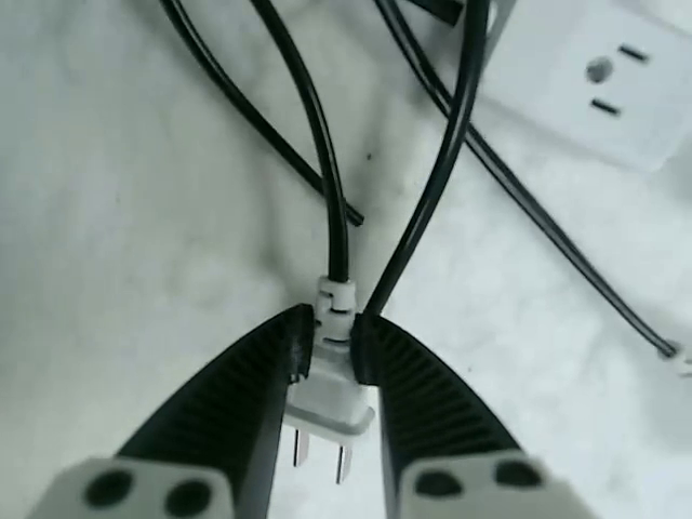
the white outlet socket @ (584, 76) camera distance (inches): 4
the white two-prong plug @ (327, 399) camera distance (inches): 5
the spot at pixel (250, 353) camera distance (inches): 4
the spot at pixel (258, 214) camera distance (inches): 5
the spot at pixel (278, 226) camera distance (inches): 5
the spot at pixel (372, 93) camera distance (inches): 5
